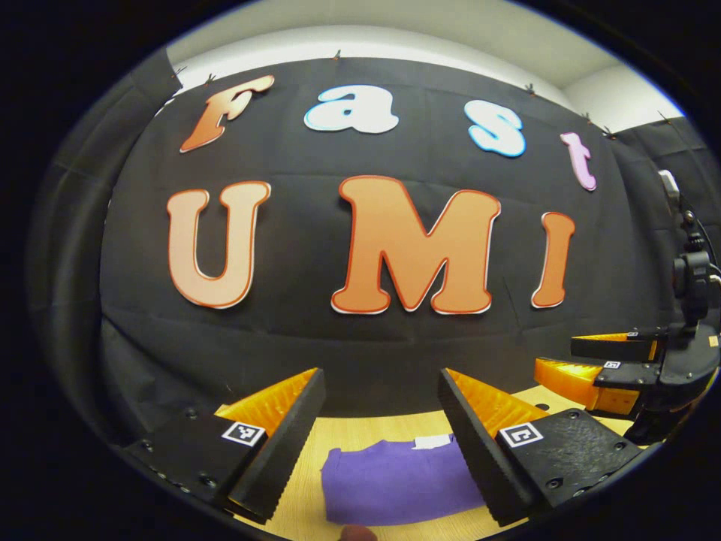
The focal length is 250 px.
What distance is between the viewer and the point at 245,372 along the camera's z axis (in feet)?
1.648

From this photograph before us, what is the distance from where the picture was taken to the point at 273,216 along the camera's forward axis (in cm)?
47.4

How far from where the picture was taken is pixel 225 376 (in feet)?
1.644

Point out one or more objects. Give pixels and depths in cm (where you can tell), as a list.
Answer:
- small white tag [432, 442]: 42.7 cm
- pale wood-grain bench [368, 430]: 51.0 cm
- garment [393, 480]

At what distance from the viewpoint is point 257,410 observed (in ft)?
0.283

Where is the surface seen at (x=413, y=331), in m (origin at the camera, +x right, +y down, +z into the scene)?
(0.116, 0.154, 0.506)

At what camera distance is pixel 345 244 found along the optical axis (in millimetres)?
479

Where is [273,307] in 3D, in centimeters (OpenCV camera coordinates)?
(-18.7, 8.9, 48.6)

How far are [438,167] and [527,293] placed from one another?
1.383 feet

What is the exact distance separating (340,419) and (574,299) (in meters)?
0.825

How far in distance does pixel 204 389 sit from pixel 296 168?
0.707m

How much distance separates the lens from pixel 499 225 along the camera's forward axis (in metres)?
0.489

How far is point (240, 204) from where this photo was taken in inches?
18.45

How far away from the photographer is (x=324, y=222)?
1.565 feet

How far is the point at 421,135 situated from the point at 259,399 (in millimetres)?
610
